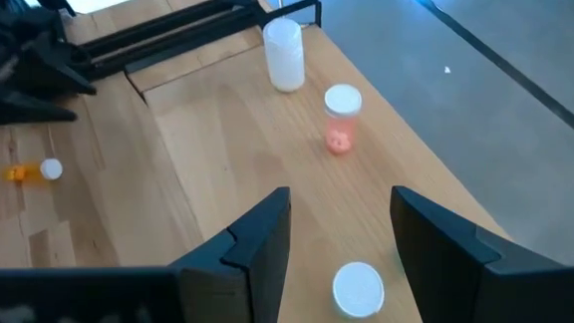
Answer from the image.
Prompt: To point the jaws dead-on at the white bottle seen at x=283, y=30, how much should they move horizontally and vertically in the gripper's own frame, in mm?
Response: Left 38 millimetres, up 50 millimetres

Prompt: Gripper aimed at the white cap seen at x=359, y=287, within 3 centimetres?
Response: No

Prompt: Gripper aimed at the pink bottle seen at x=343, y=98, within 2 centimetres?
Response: Yes

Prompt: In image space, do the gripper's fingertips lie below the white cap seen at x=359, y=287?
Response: No

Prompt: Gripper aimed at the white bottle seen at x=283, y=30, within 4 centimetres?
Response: No

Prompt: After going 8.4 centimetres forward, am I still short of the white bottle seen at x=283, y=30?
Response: Yes

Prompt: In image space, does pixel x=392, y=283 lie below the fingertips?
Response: Yes

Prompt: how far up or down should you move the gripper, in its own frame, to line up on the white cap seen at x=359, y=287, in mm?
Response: Down 71 millimetres

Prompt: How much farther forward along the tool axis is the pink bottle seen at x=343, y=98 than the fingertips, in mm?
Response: 132 millimetres

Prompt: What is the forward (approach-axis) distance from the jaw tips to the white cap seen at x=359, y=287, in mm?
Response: 32 millimetres

